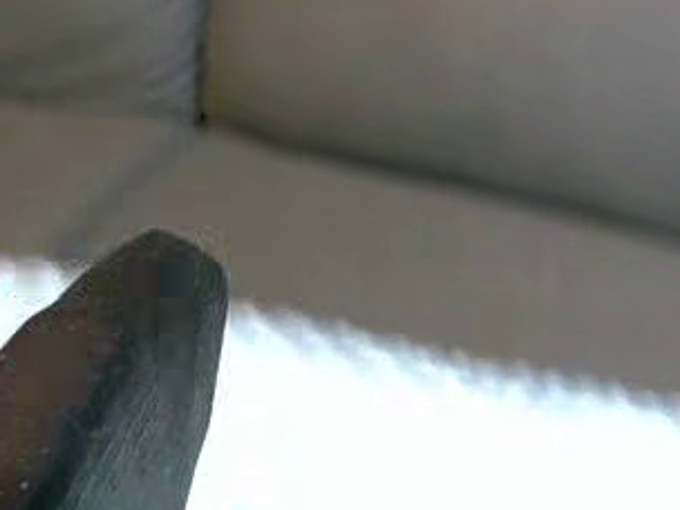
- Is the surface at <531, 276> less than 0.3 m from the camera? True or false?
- false
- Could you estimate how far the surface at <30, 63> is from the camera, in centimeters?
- 85 cm
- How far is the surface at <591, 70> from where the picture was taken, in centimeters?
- 61 cm
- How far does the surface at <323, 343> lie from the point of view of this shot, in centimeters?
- 40 cm
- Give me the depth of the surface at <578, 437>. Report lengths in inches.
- 14 in
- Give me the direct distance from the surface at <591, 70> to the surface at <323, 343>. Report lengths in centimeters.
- 32 cm
